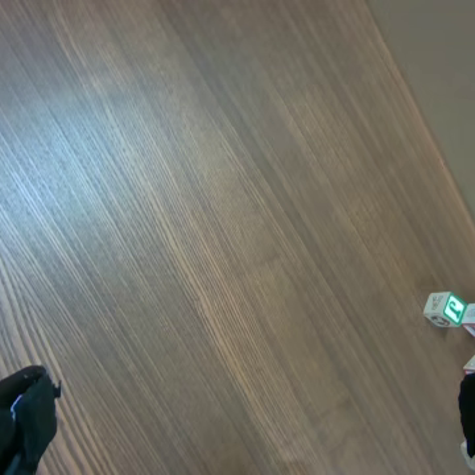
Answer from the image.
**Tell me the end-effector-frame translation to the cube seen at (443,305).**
right 0.204 m, down 0.211 m, forward 0.335 m

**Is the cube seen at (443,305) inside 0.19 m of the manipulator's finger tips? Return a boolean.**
false

